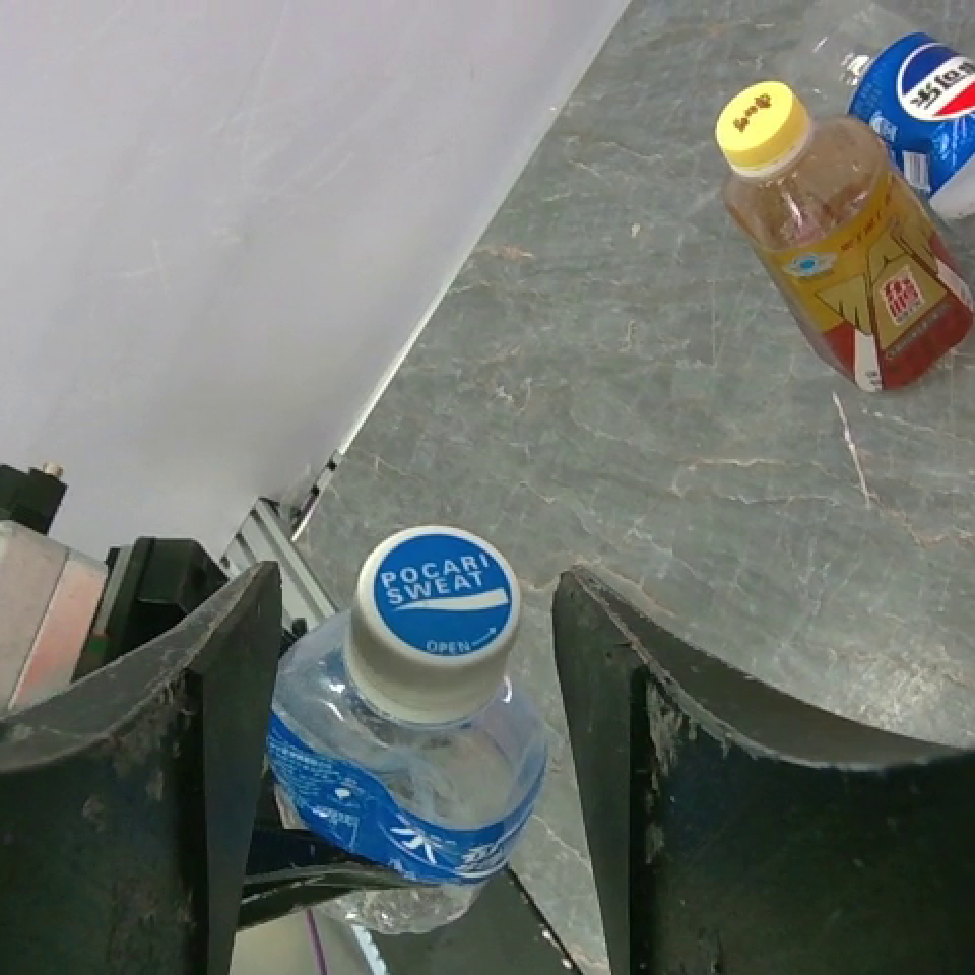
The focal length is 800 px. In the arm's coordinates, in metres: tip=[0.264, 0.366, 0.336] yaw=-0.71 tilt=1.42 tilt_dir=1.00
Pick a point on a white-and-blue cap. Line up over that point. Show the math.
White-and-blue cap: pixel (437, 600)
Going straight down, the gripper lands at: (415, 584)
Gap right in the picture ≈ 0.009 m
Gap up in the picture ≈ -0.006 m
Picture right, in the arm's axes = (cos(yaw), sin(yaw)) = (cos(-0.71), sin(-0.71)) = (0.758, -0.652)
Picture up, in the arm's axes = (-sin(yaw), cos(yaw)) = (0.652, 0.758)
Move = gap right * picture right + gap up * picture up = 0.009 * (0.758, -0.652) + (-0.006) * (0.652, 0.758) = (0.003, -0.010) m
New position = tip + move = (0.264, 0.366) + (0.003, -0.010) = (0.267, 0.356) m
Length of the move = sqrt(0.003^2 + (-0.010)^2) = 0.010 m
Lined up before the move (within 0.02 m)? 0.010 < 0.02, so yes
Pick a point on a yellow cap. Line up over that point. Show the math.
Yellow cap: pixel (762, 126)
Going straight down, the gripper lands at: (415, 584)
Gap right in the picture ≈ 0.056 m
Gap up in the picture ≈ 0.199 m
Picture right, in the arm's axes = (cos(yaw), sin(yaw)) = (cos(-0.71), sin(-0.71)) = (0.758, -0.652)
Picture up, in the arm's axes = (-sin(yaw), cos(yaw)) = (0.652, 0.758)
Move = gap right * picture right + gap up * picture up = 0.056 * (0.758, -0.652) + 0.199 * (0.652, 0.758) = (0.172, 0.114) m
New position = tip + move = (0.264, 0.366) + (0.172, 0.114) = (0.436, 0.480) m
Length of the move = sqrt(0.172^2 + 0.114^2) = 0.206 m
Lined up before the move (within 0.02 m)? 0.206 >= 0.02, so no
